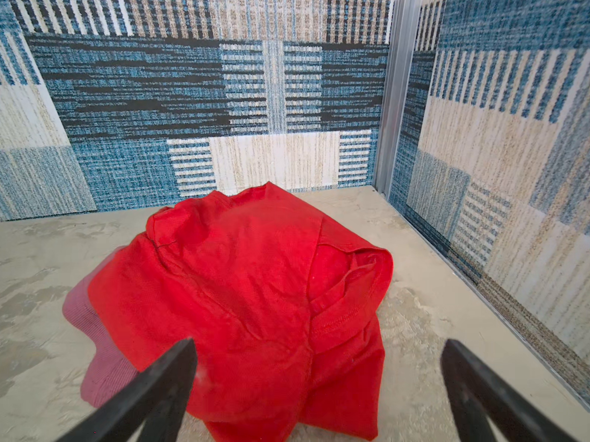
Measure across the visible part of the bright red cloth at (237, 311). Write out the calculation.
Physical span ~ 30.4 cm
Opposite edges: (67, 295), (379, 325)
Span in pixels = sqrt((379 - 67)**2 + (325 - 295)**2) = 313 px
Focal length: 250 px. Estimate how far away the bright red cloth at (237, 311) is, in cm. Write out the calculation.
Distance from the camera = focal length * physical span / span in pixels = 250 * 30.4 / 313 = 24.3 cm
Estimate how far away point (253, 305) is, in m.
0.227
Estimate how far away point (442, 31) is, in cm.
38.4
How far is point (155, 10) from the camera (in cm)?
37.0
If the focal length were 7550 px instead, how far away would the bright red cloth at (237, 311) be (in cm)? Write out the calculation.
Distance from the camera = focal length * physical span / span in pixels = 7550 * 30.4 / 313 = 733.3 cm
